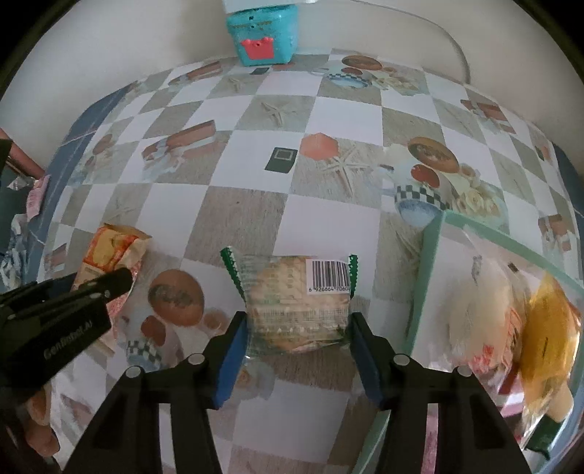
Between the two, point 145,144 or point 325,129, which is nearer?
point 325,129

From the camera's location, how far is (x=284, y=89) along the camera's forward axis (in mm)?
193

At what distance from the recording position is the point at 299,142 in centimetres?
16.8

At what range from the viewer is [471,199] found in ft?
0.471

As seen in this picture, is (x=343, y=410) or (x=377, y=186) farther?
(x=377, y=186)

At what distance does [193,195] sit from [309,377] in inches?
6.27

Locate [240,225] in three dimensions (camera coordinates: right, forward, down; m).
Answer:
(-0.039, 0.153, -0.022)

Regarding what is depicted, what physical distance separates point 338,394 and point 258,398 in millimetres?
50

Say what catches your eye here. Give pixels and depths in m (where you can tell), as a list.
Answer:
- pale green bin (427, 274): 0.108 m
- white cable (452, 40)
- teal toy box (263, 32)
- barcode (328, 276): 0.112 m

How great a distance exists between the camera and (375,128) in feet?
0.550

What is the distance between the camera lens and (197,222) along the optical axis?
15.7 cm

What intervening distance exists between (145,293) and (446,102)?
374mm

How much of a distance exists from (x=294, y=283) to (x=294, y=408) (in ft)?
0.271

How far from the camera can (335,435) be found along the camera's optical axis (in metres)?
0.110

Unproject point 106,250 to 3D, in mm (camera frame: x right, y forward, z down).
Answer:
(-140, 122, -5)

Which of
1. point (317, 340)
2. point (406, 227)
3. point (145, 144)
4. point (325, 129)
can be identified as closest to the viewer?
point (317, 340)

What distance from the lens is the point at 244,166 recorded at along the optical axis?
16.6 centimetres

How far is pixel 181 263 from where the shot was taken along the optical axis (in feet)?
0.490
